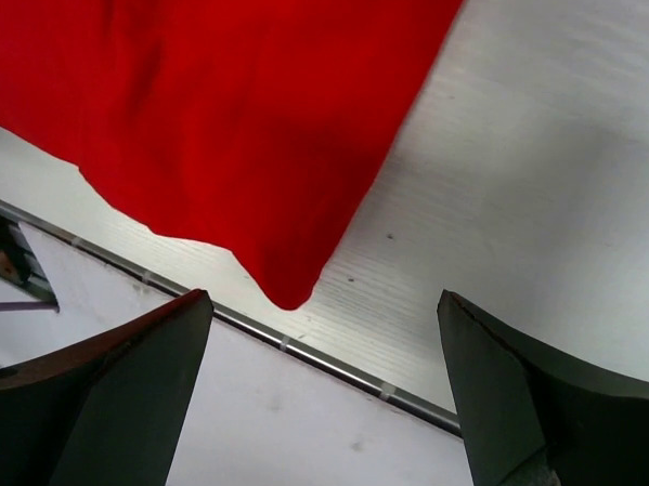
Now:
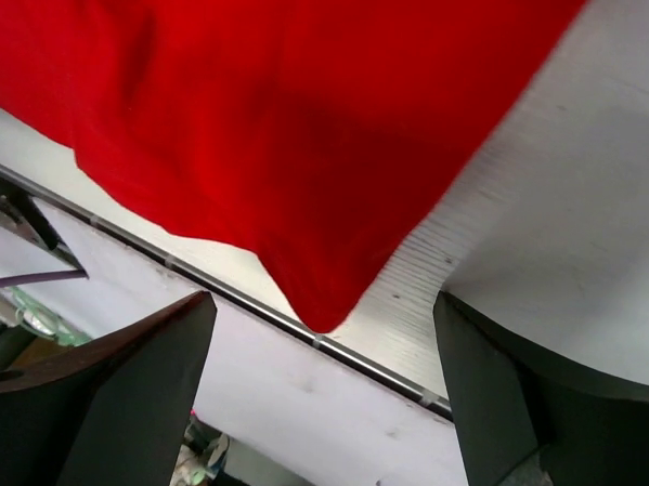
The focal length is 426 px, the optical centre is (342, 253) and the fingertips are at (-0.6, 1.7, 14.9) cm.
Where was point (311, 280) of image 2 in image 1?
[279, 262]
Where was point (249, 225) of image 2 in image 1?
[225, 220]
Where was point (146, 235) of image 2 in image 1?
[126, 251]
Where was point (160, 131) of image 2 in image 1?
[158, 137]
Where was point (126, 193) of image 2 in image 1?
[121, 194]
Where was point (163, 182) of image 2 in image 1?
[155, 183]
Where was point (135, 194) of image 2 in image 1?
[129, 195]
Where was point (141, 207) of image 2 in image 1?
[132, 208]
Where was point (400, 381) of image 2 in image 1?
[360, 377]
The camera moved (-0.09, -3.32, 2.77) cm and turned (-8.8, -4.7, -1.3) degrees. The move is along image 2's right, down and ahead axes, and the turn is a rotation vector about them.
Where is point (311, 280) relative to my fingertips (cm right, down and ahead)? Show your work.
Same point in image 1: (279, 262)
Lens distortion: small
With the camera's turn undone = (279, 262) rotated by (8.8, 4.7, 1.3) degrees = (315, 195)
Shift in y = 195 − 280 = -85 px
Pixels from centre = 195 − 253 = -58 px
Depth = (focal length × move down − pixels from centre × move ahead) ÷ shift = (426 × (-3.32) − (-58) × 2.77) ÷ (-85) = (-1414.32 − (-160.66)) ÷ (-85) = -1253.66 ÷ (-85) = 14.7 cm
Right of the camera = (x − centre x) × depth ÷ focal length = (311 − 342) × 14.7 ÷ 426 = -1.1 cm
Down from the camera = (y − centre y) × depth ÷ focal length = (280 − 253) × 14.7 ÷ 426 = 0.9 cm
From the fingertips = (right, down, depth) − fingertips = (-1.1, 0.9, 14.7) − (-0.6, 1.7, 14.9) = (-0.5, -0.8, -0.2) cm
Between the fingers? yes
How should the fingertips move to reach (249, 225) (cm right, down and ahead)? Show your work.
Same point in image 1: (225, 220)
Lens distortion: small
With the camera's turn undone = (225, 220) rotated by (8.8, 4.7, 1.3) degrees = (261, 152)
Shift in y = 152 − 225 = -73 px
Pixels from centre = 152 − 253 = -101 px
Depth = (focal length × move down − pixels from centre × move ahead) ÷ shift = (426 × (-3.32) − (-101) × 2.77) ÷ (-73) = (-1414.32 − (-279.77)) ÷ (-73) = -1134.55 ÷ (-73) = 15.5 cm
Right of the camera = (x − centre x) × depth ÷ focal length = (249 − 342) × 15.5 ÷ 426 = -3.4 cm
Down from the camera = (y − centre y) × depth ÷ focal length = (225 − 253) × 15.5 ÷ 426 = -1.0 cm
From the fingertips = (right, down, depth) − fingertips = (-3.4, -1.0, 15.5) − (-0.6, 1.7, 14.9) = (-2.8, -2.7, 0.6) cm
Between the fingers? no
